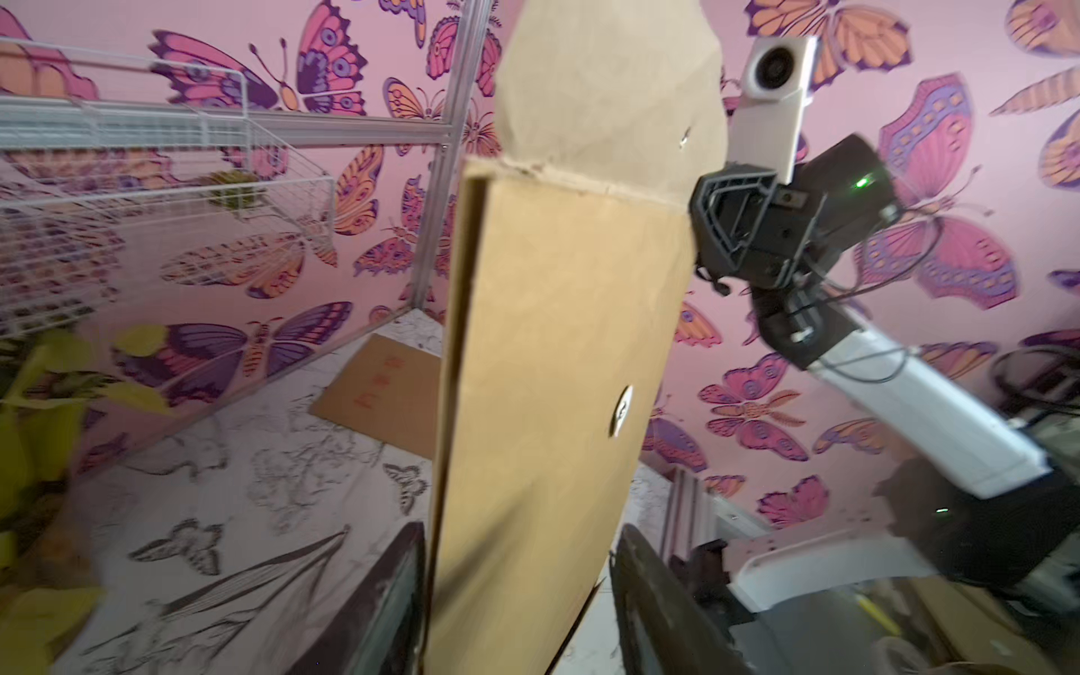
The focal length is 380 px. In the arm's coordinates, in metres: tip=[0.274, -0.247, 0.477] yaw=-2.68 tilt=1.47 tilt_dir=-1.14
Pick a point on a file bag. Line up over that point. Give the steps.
File bag: pixel (556, 350)
Spot straight below the gripper: (507, 573)
Error right in the picture ≈ -0.006 m (measured in the arm's xy plane; from this camera angle, the point appears right of the landing spot)
Error up in the picture ≈ 0.017 m
Picture right, in the arm's axes = (cos(yaw), sin(yaw)) = (cos(-2.68), sin(-2.68)) = (-0.895, -0.445)
Picture up, in the arm's axes = (-sin(yaw), cos(yaw)) = (0.445, -0.895)
Move = error right × picture right + error up × picture up = -0.006 × (-0.895, -0.445) + 0.017 × (0.445, -0.895) = (0.013, -0.013) m
New position = tip + move = (0.274, -0.247) + (0.013, -0.013) = (0.287, -0.260) m
Distance to move = √(0.013² + (-0.013)²) = 0.018 m
Lined up before moving (within 0.02 m)? 0.018 < 0.02, so yes
